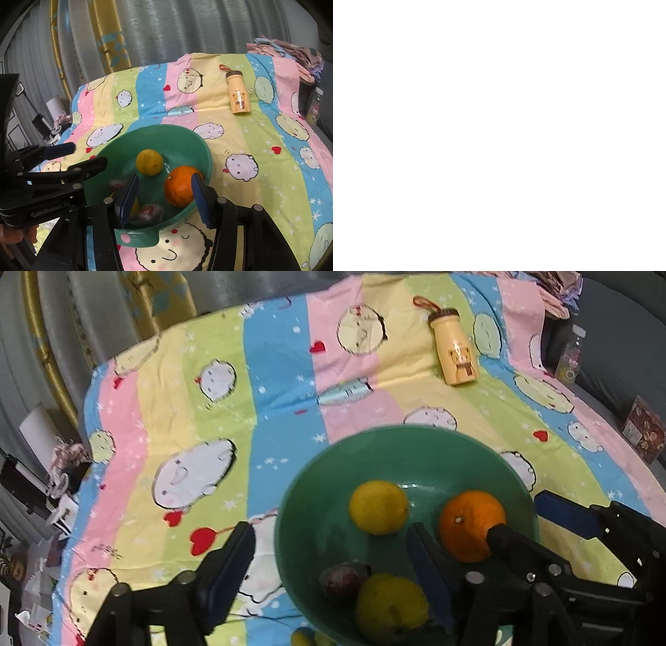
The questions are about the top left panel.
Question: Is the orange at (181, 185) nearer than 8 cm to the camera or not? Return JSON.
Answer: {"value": false}

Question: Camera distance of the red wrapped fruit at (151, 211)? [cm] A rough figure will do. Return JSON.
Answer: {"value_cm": 17}

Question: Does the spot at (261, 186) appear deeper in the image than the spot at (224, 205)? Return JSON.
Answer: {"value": true}

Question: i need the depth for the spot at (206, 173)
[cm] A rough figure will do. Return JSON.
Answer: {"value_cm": 15}

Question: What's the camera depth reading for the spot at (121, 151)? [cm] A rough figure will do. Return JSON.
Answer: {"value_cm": 26}

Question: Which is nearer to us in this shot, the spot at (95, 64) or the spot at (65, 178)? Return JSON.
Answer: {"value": "spot at (65, 178)"}

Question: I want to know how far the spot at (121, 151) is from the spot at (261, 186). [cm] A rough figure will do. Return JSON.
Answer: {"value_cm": 28}

